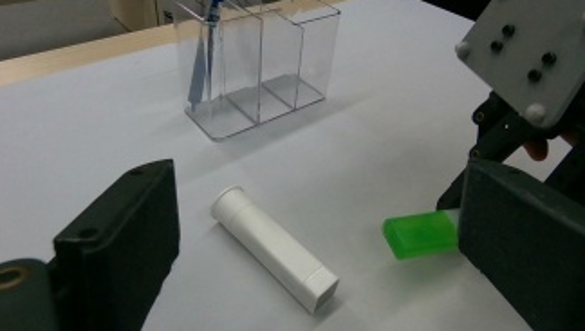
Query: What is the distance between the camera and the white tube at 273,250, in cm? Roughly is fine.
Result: 22
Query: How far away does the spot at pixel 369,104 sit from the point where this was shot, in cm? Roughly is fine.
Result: 38
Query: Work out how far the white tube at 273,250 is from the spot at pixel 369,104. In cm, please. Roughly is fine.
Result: 21
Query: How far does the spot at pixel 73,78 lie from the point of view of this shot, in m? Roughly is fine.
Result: 0.38
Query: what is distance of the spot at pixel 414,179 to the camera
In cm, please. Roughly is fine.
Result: 31
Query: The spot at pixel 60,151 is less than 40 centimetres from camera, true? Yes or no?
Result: yes
